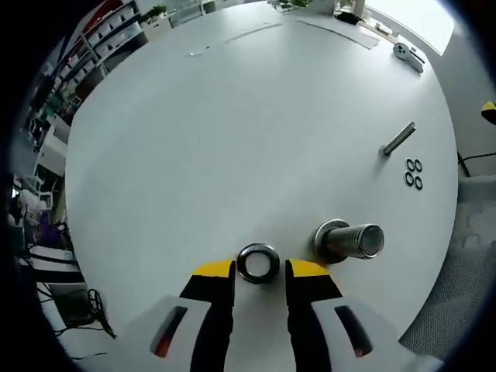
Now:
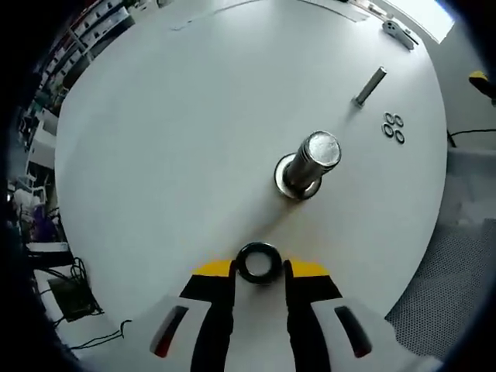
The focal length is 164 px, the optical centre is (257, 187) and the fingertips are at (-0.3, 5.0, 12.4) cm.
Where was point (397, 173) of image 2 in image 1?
[414, 219]
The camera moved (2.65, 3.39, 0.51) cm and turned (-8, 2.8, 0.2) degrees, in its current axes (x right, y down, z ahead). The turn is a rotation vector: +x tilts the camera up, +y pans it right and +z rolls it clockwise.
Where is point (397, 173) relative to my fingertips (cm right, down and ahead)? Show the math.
Same point in image 1: (414, 219)
Lens distortion: too large to triangulate
Estimated depth ≈ 13.2 cm
Right of the camera ≈ 15.4 cm
Down from the camera ≈ -1.5 cm
Offset = (right, down, depth) - fingertips = (15.4, -1.5, 13.2) - (-0.3, 5.0, 12.4) = (15.7, -6.5, 0.8) cm
Would the fingertips close on that exact spot? no
